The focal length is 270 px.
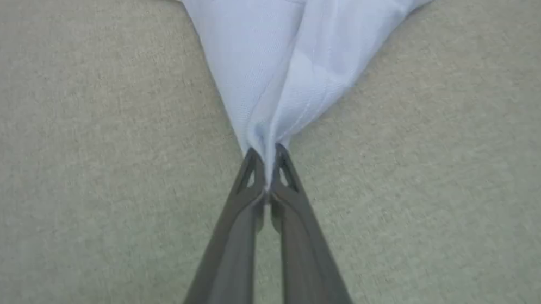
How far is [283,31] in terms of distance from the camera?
0.15 m

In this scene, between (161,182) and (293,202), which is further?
(161,182)

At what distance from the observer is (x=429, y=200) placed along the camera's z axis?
0.490 ft

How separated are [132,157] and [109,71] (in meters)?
0.07

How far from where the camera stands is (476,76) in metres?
0.17

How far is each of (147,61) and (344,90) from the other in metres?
0.13

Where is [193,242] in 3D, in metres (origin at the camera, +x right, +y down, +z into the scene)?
(-0.043, 0.050, 0.147)

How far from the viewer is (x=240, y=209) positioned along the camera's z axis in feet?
0.25

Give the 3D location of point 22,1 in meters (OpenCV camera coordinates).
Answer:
(-0.221, -0.134, 0.206)

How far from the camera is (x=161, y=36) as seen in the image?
181 mm

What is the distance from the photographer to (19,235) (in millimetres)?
151

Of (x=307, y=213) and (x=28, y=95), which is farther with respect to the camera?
(x=28, y=95)

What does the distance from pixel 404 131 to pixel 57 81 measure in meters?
0.23

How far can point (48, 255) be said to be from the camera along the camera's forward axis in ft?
0.49

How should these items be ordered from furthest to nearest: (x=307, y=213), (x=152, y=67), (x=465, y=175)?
(x=152, y=67) → (x=465, y=175) → (x=307, y=213)

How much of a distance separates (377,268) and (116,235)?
14.4 cm

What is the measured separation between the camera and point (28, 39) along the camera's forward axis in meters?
0.19

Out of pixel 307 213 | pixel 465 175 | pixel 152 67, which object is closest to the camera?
pixel 307 213

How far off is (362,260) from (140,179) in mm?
133

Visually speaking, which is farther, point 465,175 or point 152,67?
point 152,67

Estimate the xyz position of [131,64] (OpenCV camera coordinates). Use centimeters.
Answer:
(-9.7, -6.1, 17.5)

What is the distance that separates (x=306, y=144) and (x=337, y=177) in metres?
0.03

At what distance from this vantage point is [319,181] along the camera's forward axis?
0.15m
